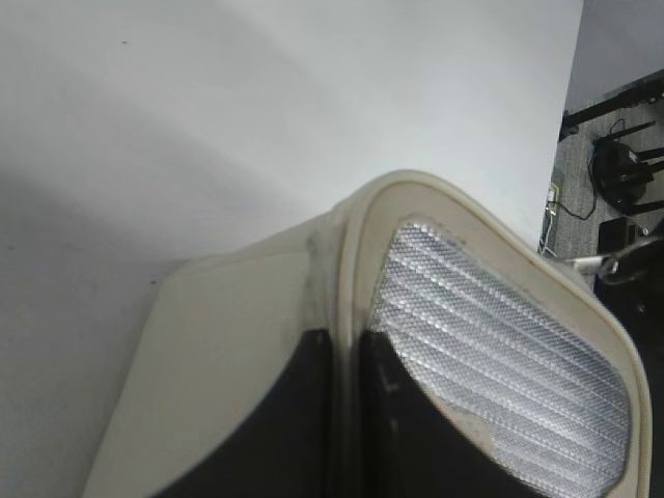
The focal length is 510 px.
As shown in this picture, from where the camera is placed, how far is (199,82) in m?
0.271

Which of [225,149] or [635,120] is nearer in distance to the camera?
[225,149]

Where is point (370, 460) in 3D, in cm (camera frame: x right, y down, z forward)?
(0.7, 4.1, 9.2)

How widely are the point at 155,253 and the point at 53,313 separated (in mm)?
49

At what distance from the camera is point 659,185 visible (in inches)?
88.77

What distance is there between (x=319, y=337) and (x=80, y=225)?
0.161m

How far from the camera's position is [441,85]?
14.83 inches

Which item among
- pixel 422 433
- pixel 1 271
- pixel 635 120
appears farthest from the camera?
pixel 635 120

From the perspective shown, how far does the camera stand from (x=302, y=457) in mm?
71

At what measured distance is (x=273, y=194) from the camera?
283mm

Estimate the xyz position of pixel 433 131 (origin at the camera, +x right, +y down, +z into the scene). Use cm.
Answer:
(7.2, -7.2, 36.4)

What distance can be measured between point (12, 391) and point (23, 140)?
10.4cm

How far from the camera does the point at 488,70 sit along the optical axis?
1.349 ft

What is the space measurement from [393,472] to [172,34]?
0.257m

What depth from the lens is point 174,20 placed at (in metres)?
0.269

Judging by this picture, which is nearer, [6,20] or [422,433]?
[422,433]

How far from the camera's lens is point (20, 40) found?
0.742 feet

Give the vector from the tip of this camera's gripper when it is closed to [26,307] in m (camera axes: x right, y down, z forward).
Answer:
(-0.127, -0.001, 0.090)

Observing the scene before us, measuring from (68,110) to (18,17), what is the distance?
45 mm

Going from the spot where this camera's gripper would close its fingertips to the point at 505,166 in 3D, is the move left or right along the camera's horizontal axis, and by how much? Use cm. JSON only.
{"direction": "right", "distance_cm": 13.4}

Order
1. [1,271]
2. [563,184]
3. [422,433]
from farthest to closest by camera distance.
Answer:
[563,184] → [1,271] → [422,433]

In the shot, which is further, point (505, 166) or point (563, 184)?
point (563, 184)

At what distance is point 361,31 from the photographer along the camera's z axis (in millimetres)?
343

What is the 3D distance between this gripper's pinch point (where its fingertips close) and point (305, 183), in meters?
0.187

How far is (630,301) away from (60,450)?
39.9 centimetres

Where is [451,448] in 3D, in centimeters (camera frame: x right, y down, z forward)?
(1.7, 3.1, 7.3)

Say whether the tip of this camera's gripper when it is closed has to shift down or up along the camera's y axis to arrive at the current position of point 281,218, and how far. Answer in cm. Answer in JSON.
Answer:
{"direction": "up", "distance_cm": 3.9}
